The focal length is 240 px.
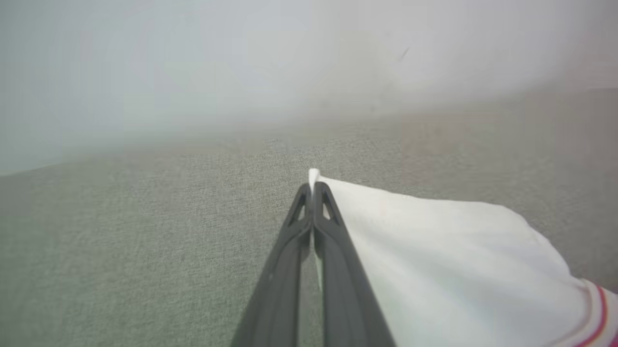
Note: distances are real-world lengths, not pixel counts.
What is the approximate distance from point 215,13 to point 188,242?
0.837 feet

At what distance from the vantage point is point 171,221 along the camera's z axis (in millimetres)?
164

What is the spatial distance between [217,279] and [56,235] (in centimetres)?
12.8

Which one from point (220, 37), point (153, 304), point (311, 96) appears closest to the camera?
point (153, 304)

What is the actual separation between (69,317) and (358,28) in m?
0.39

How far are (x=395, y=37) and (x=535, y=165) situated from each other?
9.46 inches

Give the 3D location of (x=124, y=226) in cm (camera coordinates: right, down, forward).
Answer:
(-13.0, 3.1, 16.1)

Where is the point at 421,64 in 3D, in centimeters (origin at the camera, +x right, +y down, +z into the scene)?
(17.9, -18.9, 36.9)

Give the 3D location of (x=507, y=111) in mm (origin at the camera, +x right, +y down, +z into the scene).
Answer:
(236, -85, 272)

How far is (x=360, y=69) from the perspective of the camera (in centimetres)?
35.3

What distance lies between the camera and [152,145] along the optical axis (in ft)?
1.20

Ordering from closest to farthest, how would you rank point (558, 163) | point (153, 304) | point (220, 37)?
point (153, 304) < point (558, 163) < point (220, 37)

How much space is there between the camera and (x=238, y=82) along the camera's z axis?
12.81 inches

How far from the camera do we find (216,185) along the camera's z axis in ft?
0.61

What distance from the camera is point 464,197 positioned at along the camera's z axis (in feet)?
0.60

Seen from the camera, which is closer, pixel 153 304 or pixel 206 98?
pixel 153 304

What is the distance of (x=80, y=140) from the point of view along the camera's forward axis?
0.33 meters

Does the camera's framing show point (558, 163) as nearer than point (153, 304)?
No

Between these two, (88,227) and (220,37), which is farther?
(220,37)

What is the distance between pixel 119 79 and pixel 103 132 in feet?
0.31

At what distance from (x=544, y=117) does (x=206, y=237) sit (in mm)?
381

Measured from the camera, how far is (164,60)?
0.28 metres

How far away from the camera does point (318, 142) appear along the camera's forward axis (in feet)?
0.74
